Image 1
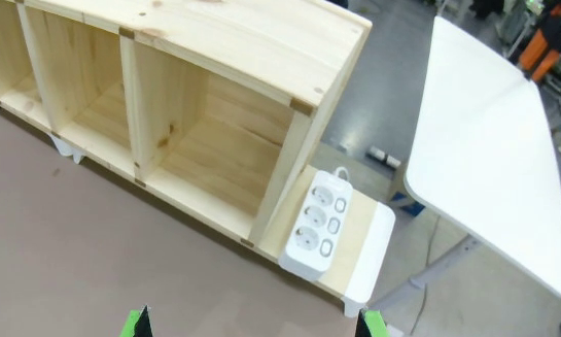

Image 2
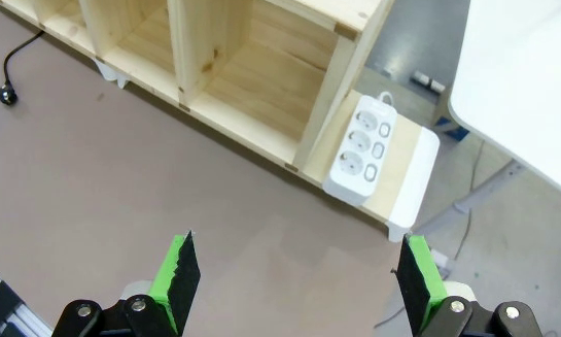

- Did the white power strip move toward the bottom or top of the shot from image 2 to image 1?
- bottom
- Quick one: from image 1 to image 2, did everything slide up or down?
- up
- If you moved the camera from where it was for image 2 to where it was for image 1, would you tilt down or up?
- up
